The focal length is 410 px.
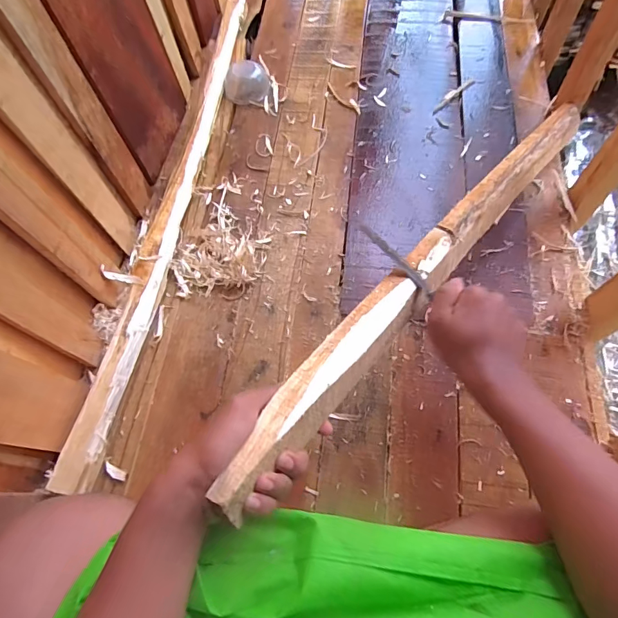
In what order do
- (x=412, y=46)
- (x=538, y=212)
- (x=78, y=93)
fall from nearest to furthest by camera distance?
(x=78, y=93), (x=538, y=212), (x=412, y=46)

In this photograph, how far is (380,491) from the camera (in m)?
0.51

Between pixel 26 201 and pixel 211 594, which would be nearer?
pixel 211 594

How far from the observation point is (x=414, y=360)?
575mm

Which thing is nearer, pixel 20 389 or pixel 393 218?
pixel 20 389

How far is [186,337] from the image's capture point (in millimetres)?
607

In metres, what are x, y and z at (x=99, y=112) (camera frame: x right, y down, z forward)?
(-0.297, -0.277, 0.575)

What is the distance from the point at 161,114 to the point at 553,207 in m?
0.69

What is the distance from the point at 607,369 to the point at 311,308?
867 millimetres

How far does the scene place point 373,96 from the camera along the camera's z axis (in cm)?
79.0

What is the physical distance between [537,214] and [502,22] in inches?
20.40

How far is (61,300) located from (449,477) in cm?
54.6

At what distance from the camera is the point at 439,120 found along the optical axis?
753 mm

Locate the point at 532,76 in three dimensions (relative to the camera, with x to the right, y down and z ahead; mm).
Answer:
(441, -461, 805)

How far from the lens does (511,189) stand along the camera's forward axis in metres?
0.57

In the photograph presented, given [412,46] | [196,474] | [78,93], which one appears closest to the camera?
[196,474]

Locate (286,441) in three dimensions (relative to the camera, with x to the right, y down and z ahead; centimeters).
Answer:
(-1.8, 10.5, 32.2)

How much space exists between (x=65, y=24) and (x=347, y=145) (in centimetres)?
44.9

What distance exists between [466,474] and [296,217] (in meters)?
0.46

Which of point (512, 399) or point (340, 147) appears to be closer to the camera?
point (512, 399)

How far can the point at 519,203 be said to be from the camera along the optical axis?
2.166ft

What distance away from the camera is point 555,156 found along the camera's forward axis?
0.68 metres

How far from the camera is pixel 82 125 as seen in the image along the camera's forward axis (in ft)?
1.78
